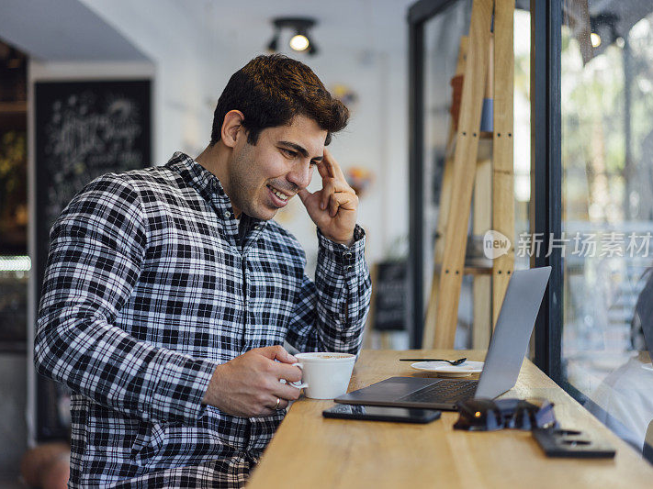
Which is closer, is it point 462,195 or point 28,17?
point 462,195

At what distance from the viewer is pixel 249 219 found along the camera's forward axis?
1616 millimetres

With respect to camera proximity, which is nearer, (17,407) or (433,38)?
(433,38)

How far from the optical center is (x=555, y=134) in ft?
6.68

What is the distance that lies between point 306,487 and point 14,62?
174 inches

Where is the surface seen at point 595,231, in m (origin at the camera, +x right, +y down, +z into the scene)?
(0.68, -0.03, 1.85)

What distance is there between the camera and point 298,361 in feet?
3.98

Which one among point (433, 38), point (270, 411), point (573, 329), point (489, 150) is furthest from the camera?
point (433, 38)

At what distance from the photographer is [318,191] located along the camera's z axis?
174 centimetres

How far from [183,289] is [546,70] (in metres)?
1.23

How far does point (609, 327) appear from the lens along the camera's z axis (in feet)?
6.49

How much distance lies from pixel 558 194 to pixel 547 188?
36 mm

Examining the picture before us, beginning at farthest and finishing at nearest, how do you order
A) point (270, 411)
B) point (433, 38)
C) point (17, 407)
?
point (17, 407) → point (433, 38) → point (270, 411)

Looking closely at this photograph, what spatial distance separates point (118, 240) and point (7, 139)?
377 centimetres

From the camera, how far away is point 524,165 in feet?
7.48

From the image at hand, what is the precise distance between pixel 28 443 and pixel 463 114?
9.62ft

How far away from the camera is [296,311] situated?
5.67ft

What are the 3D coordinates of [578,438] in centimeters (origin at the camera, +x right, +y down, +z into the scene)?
(32, 25, 94)

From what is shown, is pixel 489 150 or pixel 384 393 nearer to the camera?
pixel 384 393

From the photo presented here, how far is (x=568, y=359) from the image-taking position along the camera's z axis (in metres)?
2.01

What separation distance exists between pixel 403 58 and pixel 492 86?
3.88 meters

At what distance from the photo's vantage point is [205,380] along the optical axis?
1158 mm

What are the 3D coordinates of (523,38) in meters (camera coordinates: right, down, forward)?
(0.59, -0.62, 2.20)
